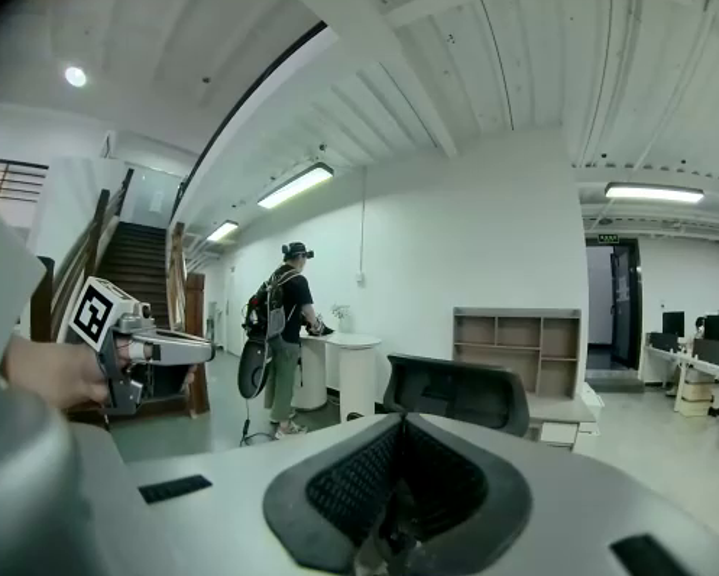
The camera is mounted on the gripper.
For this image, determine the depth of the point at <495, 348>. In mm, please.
~1393 millimeters
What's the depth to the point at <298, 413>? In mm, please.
~2063 millimeters
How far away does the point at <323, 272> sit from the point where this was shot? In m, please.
~2.759 meters
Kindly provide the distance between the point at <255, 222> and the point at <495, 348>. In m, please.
~4.658 meters
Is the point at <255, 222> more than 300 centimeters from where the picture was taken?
yes
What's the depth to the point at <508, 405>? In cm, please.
~34.1 centimeters
